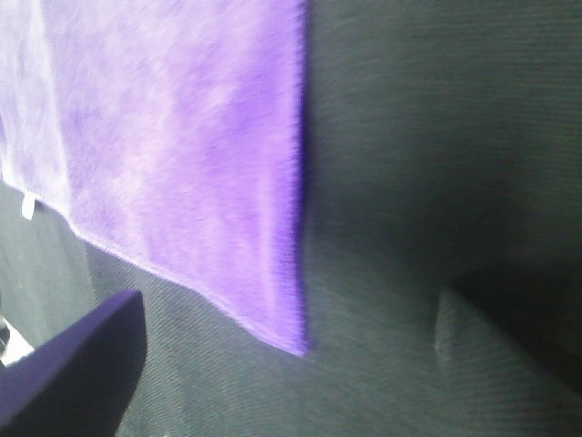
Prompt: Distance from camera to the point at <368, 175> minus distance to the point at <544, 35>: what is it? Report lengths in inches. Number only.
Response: 1.2

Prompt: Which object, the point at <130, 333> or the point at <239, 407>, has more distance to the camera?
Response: point at <239, 407>

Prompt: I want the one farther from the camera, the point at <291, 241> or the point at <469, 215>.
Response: point at <291, 241>

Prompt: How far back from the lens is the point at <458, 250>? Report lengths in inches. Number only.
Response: 4.0

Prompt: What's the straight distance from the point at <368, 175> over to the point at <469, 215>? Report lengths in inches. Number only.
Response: 1.0

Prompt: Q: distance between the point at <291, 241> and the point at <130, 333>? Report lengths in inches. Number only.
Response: 1.9

